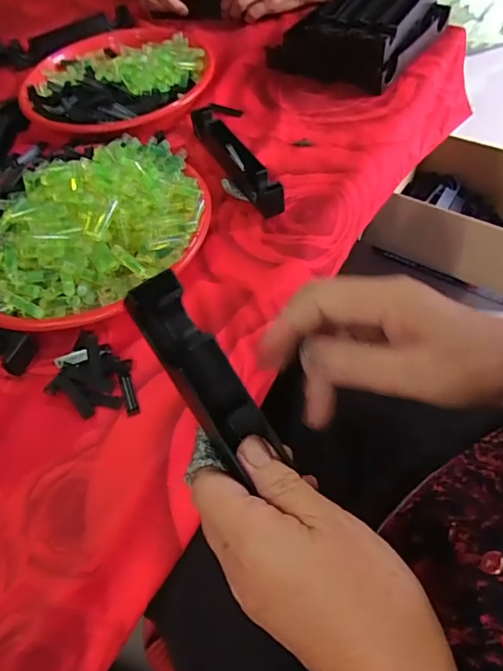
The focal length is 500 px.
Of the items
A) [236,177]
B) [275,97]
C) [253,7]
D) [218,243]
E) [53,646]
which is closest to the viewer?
[53,646]

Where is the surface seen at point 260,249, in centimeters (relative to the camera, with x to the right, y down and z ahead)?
(0.9, -8.3, 48.4)

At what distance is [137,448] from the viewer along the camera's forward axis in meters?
0.376

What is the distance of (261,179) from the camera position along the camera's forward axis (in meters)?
0.497

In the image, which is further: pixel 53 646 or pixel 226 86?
pixel 226 86

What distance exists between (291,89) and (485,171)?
680mm

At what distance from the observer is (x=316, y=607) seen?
200mm

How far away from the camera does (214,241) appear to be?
48.8cm

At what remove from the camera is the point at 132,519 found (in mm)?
354

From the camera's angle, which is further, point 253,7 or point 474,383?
point 253,7

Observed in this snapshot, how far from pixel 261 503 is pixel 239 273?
0.276m

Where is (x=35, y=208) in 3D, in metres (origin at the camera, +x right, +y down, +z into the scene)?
(-0.192, -0.112, 0.446)

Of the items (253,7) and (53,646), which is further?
(253,7)

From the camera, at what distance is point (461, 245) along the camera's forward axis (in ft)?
3.192

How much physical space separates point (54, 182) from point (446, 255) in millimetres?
764

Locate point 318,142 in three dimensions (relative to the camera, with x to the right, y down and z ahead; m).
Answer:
(0.078, -0.223, 0.582)

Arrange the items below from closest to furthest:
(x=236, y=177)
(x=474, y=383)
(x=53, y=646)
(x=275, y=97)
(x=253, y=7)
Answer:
(x=474, y=383) < (x=53, y=646) < (x=236, y=177) < (x=275, y=97) < (x=253, y=7)

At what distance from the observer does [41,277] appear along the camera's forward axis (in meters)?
0.439

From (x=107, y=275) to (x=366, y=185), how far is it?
28.8 cm

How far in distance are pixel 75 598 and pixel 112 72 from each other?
606 mm

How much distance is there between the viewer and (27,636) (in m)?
0.319

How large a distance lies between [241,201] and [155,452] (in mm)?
281

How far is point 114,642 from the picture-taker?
1.162 ft
